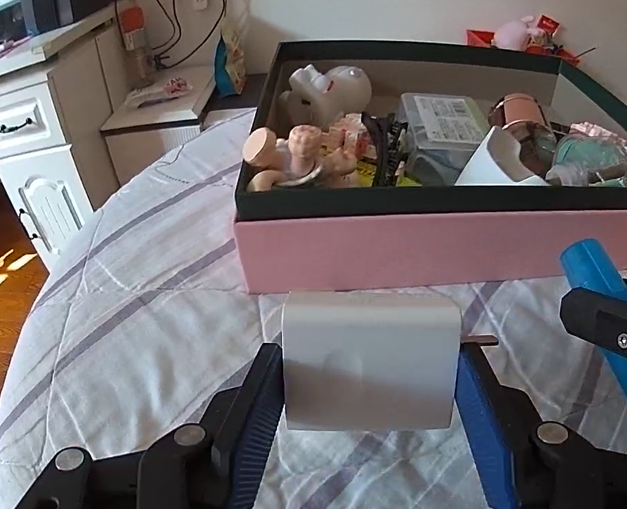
How much distance separates the camera from the surface at (249,241)?
[a] 18.5 cm [b] 12.4 cm [c] 5.6 cm [d] 8.3 cm
Answer:
a
Any idea how far the surface at (209,455) is from the surface at (167,273)?
[a] 25.3 cm [b] 41.1 cm [c] 66.8 cm [d] 15.6 cm
Answer:
d
Of the surface at (326,359) and the surface at (337,457), which one is farther from the camera?
[a] the surface at (326,359) [b] the surface at (337,457)
Answer:
b
Distance from camera: which is greater, the surface at (174,49) or the surface at (568,471)?
[a] the surface at (568,471) [b] the surface at (174,49)
Answer:
b
dist the surface at (249,241) to the surface at (568,471)?
[a] 21.7 cm [b] 15.3 cm
Answer:
b
